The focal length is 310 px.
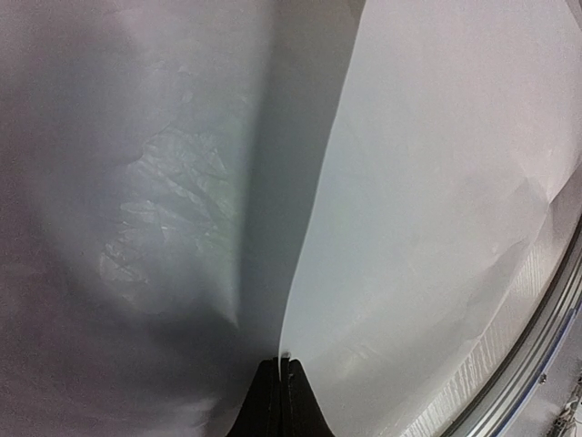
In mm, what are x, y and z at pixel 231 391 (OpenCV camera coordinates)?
(-18, 61, 93)

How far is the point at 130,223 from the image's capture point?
7.4 cm

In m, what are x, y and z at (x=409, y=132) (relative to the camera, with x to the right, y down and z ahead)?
(0.047, -0.030, 0.107)

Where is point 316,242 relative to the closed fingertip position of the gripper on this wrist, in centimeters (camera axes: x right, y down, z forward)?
(1.0, -4.2, 0.3)

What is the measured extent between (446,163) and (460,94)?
0.115 feet

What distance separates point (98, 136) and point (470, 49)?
0.162 metres

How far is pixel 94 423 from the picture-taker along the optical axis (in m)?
0.074

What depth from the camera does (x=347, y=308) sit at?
0.105 meters

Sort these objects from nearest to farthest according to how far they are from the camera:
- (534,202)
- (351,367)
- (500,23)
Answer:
(351,367)
(500,23)
(534,202)

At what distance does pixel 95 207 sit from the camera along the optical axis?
0.229ft

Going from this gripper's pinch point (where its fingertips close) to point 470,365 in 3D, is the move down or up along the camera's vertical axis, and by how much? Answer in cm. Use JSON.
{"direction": "down", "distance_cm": 4.3}

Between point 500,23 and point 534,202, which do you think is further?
point 534,202

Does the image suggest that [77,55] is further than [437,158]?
No

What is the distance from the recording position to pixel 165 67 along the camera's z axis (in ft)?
0.236

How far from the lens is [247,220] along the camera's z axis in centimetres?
8.7

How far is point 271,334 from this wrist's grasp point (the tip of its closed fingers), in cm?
1.3

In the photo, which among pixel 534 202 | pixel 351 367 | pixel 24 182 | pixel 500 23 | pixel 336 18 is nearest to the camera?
pixel 24 182

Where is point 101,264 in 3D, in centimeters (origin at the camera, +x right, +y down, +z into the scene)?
(-4.8, 1.4, 7.2)

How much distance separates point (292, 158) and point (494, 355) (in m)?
0.199

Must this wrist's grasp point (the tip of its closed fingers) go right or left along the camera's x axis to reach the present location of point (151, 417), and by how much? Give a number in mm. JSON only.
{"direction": "left", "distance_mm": 45}

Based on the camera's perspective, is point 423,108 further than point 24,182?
Yes

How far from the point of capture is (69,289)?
2.71 inches

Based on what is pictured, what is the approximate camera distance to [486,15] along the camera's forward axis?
12.6 cm

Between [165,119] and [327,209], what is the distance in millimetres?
55

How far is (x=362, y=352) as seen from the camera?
0.366 ft

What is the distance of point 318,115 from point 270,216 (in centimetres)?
3.4

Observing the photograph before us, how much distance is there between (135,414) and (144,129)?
0.090m
